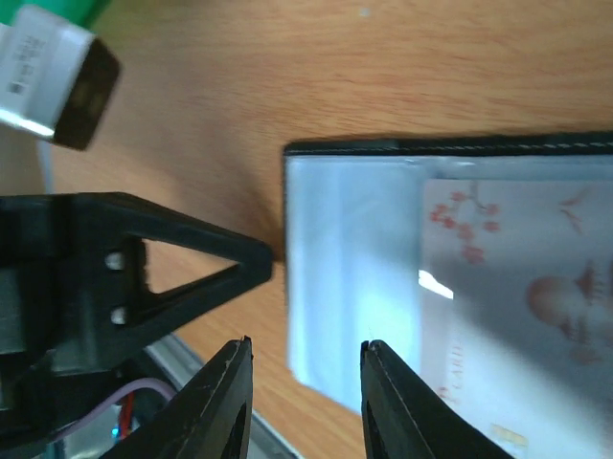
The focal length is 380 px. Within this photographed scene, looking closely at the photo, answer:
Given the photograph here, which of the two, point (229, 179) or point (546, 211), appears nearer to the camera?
point (546, 211)

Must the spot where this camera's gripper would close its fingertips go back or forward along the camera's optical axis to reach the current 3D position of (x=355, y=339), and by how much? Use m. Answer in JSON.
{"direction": "forward", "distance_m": 0.048}

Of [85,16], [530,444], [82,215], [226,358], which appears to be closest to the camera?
[226,358]

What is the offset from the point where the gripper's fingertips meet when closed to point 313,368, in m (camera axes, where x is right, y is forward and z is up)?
(0.004, 0.070, -0.029)

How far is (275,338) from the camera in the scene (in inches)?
7.49

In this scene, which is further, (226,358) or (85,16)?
(85,16)

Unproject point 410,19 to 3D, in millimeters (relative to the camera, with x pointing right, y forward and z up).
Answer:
(33, 116, 64)

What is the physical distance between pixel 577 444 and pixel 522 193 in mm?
64

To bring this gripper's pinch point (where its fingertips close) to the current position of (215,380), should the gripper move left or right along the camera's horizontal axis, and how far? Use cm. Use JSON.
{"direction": "left", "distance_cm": 1.7}

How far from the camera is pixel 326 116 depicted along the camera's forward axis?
0.145 m

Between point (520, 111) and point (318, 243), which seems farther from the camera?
point (318, 243)

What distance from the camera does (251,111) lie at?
17.6 centimetres

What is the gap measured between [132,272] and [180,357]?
17.1 cm

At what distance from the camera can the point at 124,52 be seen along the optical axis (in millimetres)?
263

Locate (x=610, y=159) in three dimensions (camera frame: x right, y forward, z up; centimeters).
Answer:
(6.9, 8.4, 1.5)

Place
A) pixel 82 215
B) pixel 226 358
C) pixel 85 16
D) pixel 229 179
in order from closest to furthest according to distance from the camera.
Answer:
pixel 226 358 < pixel 82 215 < pixel 229 179 < pixel 85 16

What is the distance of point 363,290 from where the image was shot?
13.7 centimetres

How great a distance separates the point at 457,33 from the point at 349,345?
0.369 ft

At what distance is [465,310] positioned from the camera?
109 mm

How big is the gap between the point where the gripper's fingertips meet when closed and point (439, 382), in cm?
4.9

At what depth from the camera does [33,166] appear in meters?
0.497

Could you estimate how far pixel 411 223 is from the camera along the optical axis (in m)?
0.118

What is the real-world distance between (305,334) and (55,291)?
98mm

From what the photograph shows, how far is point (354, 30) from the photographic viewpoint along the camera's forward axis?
0.130 metres

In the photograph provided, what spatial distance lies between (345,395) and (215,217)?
11.6 centimetres

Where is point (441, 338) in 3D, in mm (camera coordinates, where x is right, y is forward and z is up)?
(42, 115, -35)

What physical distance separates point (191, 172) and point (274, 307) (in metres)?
0.097
